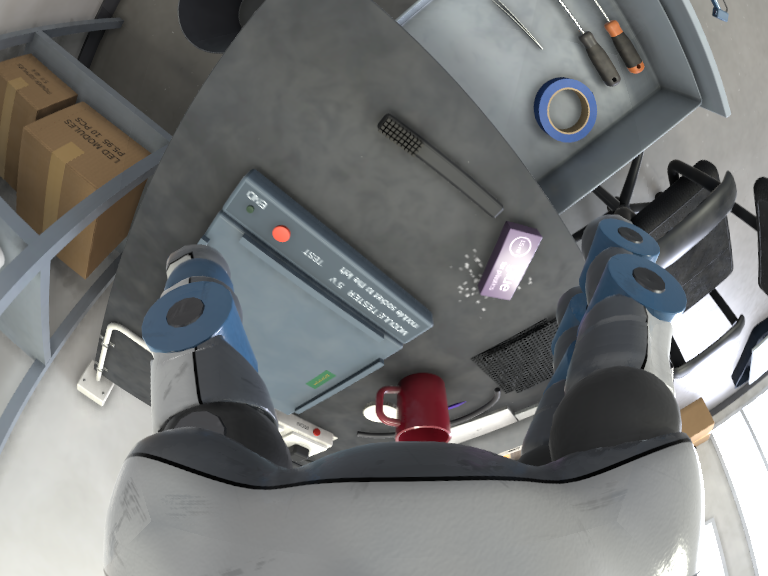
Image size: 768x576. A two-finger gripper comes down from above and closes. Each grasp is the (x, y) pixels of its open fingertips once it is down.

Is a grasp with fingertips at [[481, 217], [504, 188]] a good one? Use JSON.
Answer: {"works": false, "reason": "off_balance"}

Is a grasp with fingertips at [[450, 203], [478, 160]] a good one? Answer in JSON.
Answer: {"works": true}

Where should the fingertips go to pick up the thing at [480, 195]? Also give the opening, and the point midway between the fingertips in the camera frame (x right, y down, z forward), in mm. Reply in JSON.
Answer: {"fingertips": [[431, 180], [459, 150]], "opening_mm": 40, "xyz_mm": [57, -115, 307]}

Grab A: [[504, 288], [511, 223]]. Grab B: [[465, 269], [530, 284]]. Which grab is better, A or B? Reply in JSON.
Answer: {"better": "B", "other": "too_narrow"}

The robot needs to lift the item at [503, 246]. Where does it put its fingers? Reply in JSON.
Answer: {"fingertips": [[472, 250], [540, 265]]}

